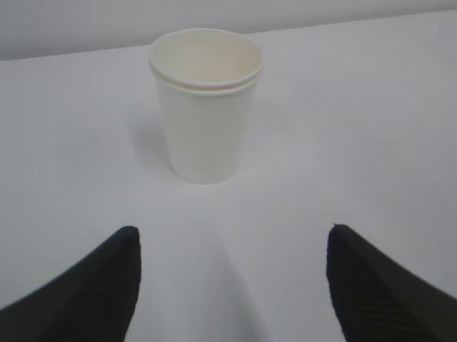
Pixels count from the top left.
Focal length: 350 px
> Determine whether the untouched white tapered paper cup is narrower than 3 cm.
Nope
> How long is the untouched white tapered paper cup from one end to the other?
Estimated 10.5 cm.
